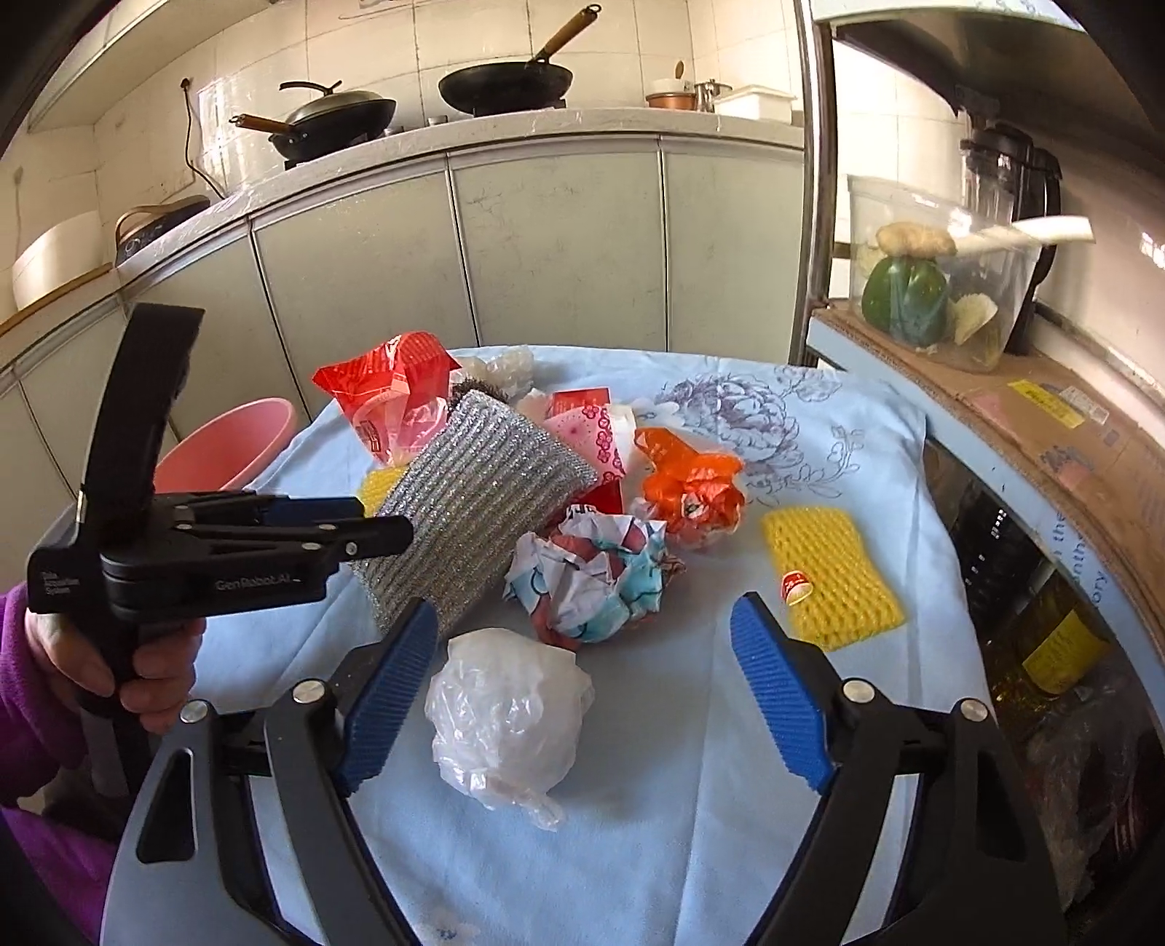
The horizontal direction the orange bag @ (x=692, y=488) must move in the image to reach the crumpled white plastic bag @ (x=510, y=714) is left.
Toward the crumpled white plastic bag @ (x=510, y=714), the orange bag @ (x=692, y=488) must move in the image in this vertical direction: down.
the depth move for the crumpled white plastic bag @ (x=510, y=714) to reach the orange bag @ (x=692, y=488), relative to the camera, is farther
